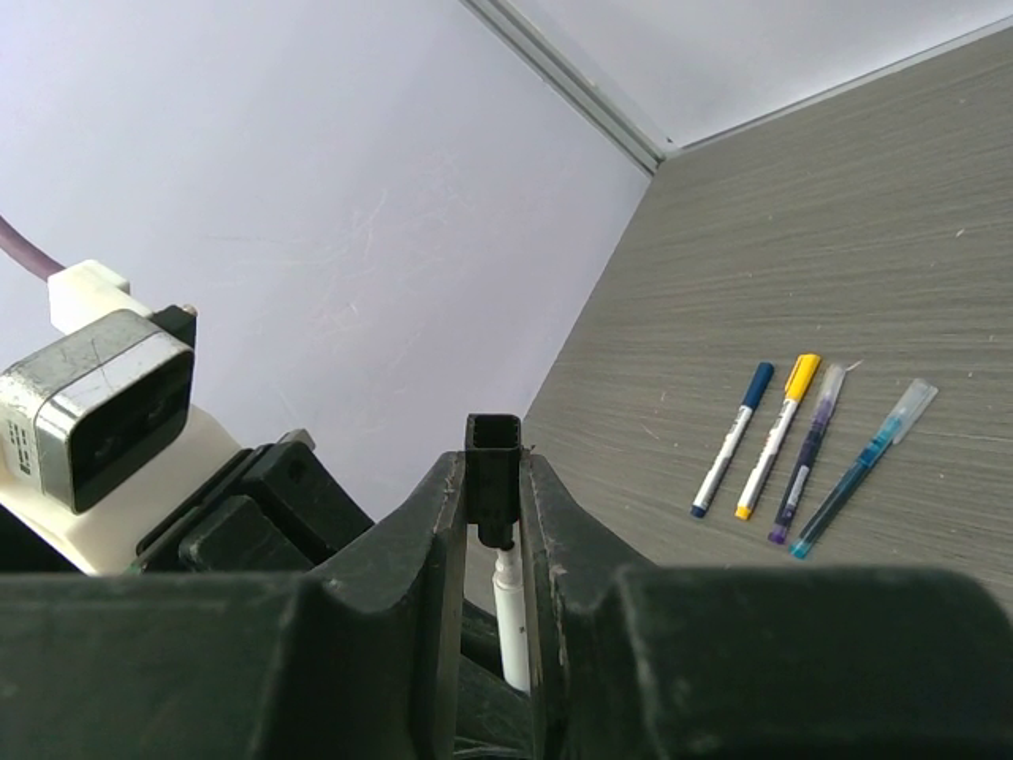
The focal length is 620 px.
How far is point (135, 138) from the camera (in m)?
0.667
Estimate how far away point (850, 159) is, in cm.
58.0
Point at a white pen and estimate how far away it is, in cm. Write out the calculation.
Position in the image: (808, 363)
Opposite edges: (737, 517), (810, 355)
Size in pixels = √((810 − 737)² + (517 − 355)²) = 178 px
Real size ≈ 13.8 cm
Depth = focal length × real size / size in pixels = 620 × 13.8 / 178 = 48.1 cm
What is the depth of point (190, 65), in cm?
68.4
